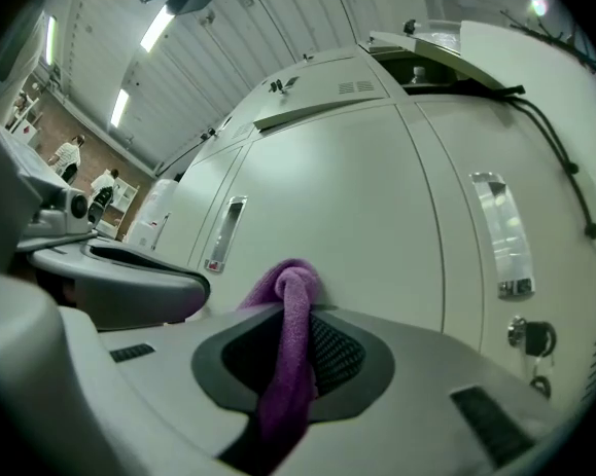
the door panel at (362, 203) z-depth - 12.9 centimetres
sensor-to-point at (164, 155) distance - 267.0 centimetres
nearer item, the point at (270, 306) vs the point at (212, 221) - the point at (270, 306)
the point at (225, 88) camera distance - 150.0 centimetres
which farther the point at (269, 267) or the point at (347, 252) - the point at (269, 267)
